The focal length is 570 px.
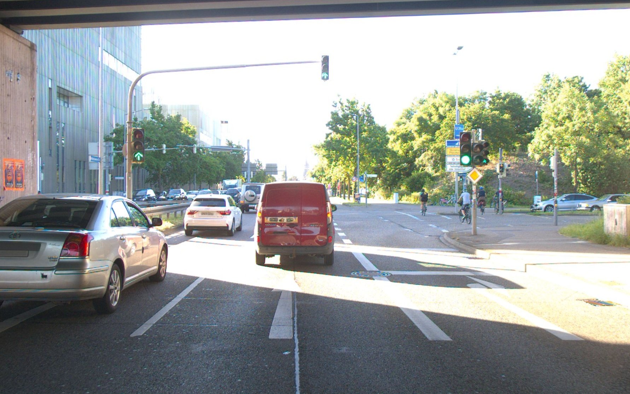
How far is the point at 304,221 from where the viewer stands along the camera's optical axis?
38.8 feet

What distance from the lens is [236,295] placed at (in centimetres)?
869

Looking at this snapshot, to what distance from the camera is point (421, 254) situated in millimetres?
14963

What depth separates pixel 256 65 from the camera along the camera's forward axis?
792 inches

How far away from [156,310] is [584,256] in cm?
961

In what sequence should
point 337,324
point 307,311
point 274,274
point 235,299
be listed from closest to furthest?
point 337,324 → point 307,311 → point 235,299 → point 274,274

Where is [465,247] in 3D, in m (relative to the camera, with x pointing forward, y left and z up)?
(16.62, -4.37, -1.39)

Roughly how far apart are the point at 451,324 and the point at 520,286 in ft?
11.2

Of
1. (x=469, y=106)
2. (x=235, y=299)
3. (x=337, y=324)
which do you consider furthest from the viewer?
(x=469, y=106)

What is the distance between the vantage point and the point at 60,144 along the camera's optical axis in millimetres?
62421

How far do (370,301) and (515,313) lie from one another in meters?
1.99

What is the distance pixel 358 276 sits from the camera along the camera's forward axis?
423 inches

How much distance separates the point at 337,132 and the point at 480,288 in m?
59.1

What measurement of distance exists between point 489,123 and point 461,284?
56.0 metres

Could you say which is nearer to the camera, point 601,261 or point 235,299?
point 235,299

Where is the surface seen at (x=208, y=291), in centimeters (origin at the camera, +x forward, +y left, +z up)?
(912, 170, -144)

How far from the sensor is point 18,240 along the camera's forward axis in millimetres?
6106

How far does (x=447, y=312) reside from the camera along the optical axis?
299 inches

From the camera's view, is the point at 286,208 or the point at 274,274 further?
the point at 286,208

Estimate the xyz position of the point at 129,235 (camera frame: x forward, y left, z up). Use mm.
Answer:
(7891, 2567, -505)

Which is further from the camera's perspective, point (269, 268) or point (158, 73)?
point (158, 73)

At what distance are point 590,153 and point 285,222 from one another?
133ft

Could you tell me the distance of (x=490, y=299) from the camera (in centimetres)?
852
